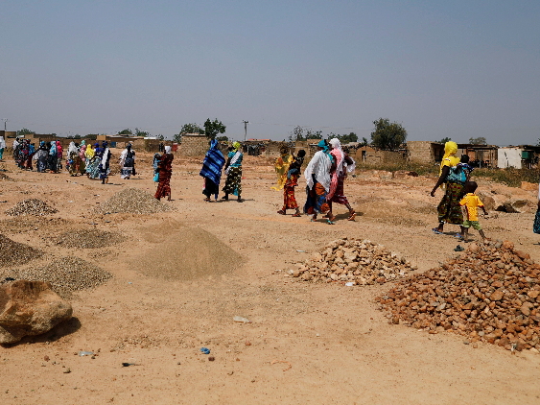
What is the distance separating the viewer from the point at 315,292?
582cm

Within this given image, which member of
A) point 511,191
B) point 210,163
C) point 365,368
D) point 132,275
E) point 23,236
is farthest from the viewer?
point 511,191

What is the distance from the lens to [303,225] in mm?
9569

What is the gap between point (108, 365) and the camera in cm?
387

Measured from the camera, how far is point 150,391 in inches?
136

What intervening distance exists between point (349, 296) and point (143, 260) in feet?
9.45

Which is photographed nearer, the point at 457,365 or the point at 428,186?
the point at 457,365

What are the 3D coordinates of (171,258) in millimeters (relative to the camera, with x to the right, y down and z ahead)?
(-1349, 766, 6582)

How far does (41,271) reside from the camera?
5912 mm

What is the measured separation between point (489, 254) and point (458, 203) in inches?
131

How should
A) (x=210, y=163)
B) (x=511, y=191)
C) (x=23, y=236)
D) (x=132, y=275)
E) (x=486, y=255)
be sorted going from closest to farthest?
(x=486, y=255) < (x=132, y=275) < (x=23, y=236) < (x=210, y=163) < (x=511, y=191)

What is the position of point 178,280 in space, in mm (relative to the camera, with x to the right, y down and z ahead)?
(-1174, 1006, 6212)

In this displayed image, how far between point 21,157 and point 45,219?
14.5 m

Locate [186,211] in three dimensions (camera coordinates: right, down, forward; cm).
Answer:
(-188, 21, 1086)

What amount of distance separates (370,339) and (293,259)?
111 inches

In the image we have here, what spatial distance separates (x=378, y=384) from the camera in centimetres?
363

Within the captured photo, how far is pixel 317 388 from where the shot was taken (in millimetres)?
3558

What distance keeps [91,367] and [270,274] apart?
3.08 m

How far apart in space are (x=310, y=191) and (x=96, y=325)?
6.38 meters

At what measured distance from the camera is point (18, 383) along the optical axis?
3.50 meters

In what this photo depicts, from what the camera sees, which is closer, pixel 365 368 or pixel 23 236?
pixel 365 368

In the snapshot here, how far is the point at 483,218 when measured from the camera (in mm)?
11599
